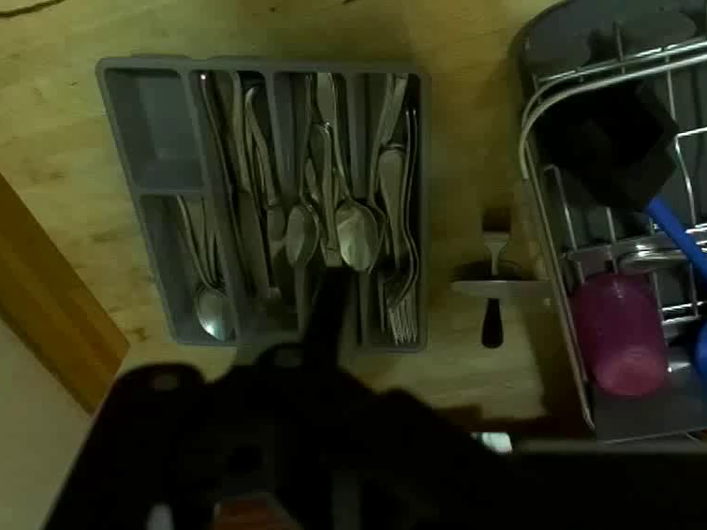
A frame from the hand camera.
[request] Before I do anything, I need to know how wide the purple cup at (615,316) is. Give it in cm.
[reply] About 6.6 cm.
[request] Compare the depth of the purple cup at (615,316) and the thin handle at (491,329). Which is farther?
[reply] The thin handle.
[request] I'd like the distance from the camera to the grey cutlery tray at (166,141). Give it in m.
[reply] About 0.606 m.
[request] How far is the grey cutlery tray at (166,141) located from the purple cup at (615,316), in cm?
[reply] About 41.1 cm.
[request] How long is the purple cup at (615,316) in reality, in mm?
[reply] About 100 mm.
